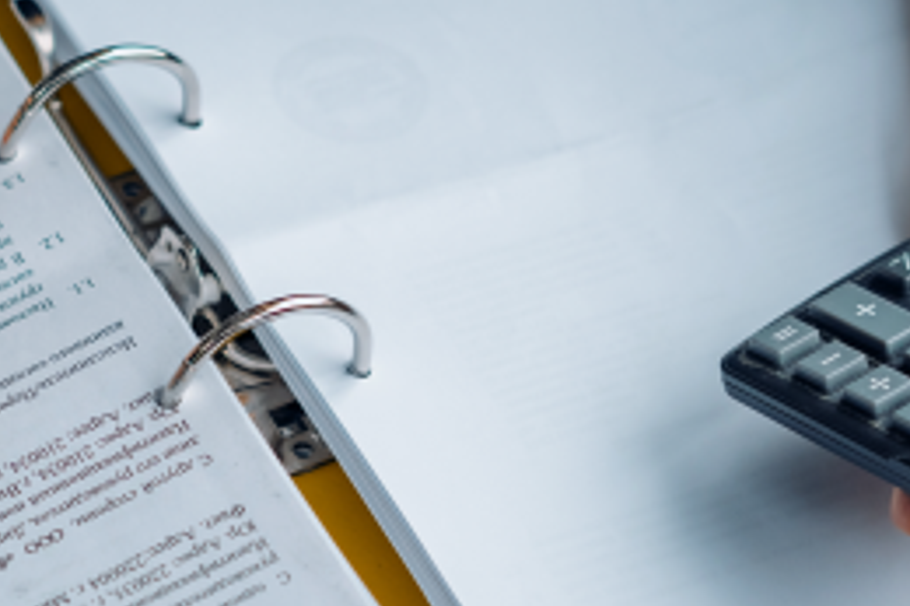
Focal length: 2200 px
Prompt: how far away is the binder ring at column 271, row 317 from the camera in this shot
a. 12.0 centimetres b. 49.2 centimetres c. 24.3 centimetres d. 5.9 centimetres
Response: b

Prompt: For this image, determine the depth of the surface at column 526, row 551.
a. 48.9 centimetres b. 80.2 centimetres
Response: a

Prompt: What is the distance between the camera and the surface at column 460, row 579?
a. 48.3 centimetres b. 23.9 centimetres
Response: a

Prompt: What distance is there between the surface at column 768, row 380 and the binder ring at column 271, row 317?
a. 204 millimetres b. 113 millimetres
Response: b

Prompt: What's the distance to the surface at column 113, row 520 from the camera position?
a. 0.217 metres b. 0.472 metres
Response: b

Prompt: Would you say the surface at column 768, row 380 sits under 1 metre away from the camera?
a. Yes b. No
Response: a

